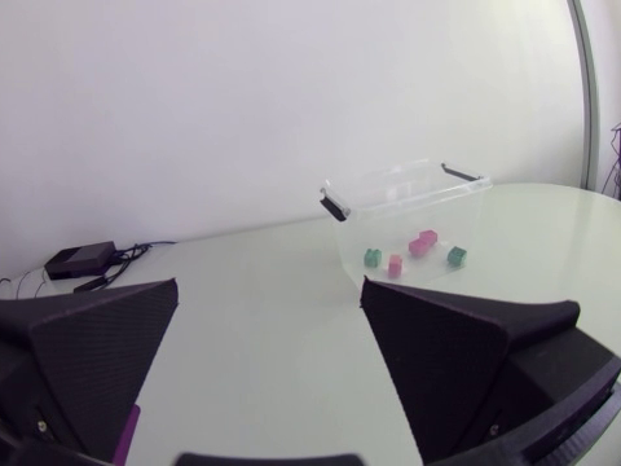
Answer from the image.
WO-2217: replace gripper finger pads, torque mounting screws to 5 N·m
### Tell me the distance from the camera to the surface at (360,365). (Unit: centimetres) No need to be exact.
37 cm

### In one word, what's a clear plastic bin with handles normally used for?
storage

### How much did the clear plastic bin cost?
I can't tell its price from a photo.

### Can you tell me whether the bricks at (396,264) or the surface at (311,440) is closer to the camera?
the surface at (311,440)

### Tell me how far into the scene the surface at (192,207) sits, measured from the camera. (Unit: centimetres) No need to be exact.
79 cm

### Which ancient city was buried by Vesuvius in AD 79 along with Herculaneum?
Pompeii

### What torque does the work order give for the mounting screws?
The work order gives 5 N·m.

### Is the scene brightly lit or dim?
brightly lit

